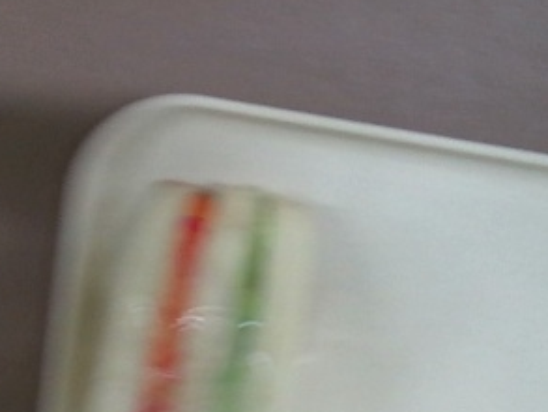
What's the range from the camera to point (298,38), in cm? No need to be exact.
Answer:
23 cm
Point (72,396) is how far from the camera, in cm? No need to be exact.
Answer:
23 cm
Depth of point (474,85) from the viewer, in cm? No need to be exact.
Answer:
23 cm
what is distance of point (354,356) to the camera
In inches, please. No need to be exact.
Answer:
9 in
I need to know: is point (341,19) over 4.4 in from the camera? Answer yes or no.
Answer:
yes
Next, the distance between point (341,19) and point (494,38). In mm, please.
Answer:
46 mm
